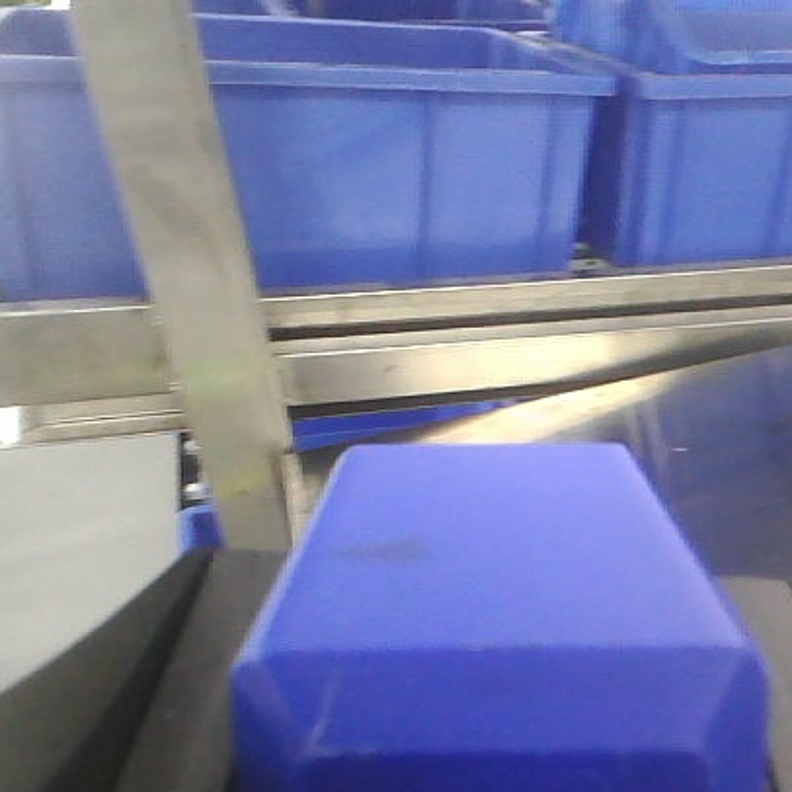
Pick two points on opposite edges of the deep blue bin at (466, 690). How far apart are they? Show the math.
True size ~ 4.1 cm
Edge pixels: (235, 690), (765, 690)
Apparent size = 765 - 235 = 530 px
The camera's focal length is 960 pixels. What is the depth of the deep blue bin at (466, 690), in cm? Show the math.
Depth = focal length * true size / apparent size = 960 * 4.1 / 530 = 7.4 cm
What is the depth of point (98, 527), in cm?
193.4
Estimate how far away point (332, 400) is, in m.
0.69
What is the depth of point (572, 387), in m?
0.75
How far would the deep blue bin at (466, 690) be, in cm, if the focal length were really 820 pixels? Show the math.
Depth = focal length * true size / apparent size = 820 * 4.1 / 530 = 6.3 cm
